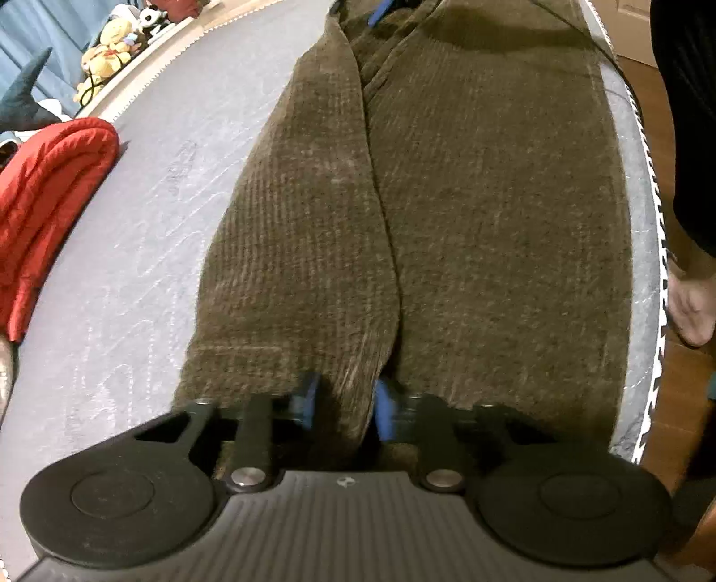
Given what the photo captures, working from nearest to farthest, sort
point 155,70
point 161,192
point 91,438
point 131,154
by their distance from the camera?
point 91,438 < point 161,192 < point 131,154 < point 155,70

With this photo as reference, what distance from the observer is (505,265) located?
6.96 inches

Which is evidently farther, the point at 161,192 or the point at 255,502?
the point at 161,192

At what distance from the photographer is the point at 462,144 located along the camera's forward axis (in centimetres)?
21.7

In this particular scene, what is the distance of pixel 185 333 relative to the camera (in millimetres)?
277

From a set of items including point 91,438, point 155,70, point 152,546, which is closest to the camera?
point 152,546

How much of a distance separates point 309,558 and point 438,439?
0.146ft

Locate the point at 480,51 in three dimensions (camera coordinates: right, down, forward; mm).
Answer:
(143, -271, 263)

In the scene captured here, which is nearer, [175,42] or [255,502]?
[255,502]

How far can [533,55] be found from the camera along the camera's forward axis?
0.242 metres

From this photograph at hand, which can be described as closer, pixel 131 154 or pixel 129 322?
pixel 129 322

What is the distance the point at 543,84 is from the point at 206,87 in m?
0.682

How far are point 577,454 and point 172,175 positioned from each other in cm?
54.1

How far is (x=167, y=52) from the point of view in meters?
1.020

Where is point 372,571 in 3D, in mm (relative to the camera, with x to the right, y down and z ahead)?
(4, 40, 37)

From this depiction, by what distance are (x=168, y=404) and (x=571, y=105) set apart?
17.41 inches

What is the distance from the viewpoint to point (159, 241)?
0.363 meters

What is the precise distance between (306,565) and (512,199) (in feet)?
0.719

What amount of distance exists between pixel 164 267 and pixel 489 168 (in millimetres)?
336

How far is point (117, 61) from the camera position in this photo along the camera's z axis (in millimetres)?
931

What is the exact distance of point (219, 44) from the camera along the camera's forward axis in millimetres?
817

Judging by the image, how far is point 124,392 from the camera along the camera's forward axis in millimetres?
282

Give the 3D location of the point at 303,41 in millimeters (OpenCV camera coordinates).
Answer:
(-87, -513, 504)
